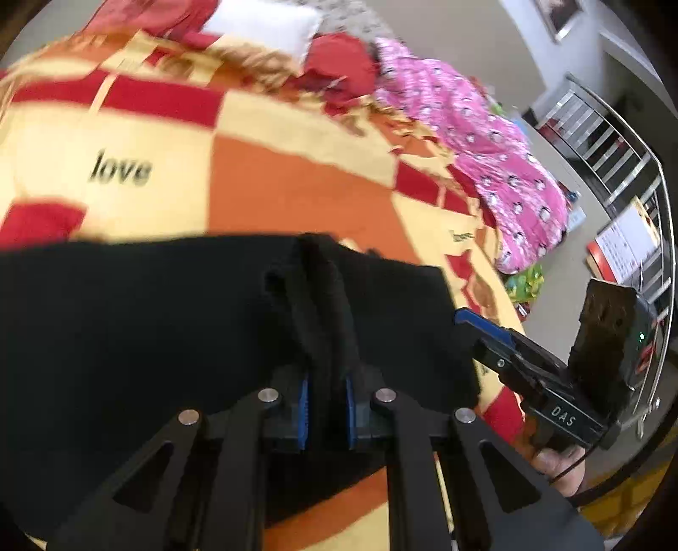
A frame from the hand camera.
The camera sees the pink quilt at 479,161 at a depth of 32.8 inches.
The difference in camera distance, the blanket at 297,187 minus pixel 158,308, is 4.9 inches.
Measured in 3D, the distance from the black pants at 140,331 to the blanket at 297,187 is 7.2 inches.
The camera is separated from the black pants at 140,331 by 3.9 inches.
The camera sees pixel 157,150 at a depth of 6.2 inches.
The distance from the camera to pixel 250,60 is 18.0 inches.
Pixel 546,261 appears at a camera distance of 51.2 inches.
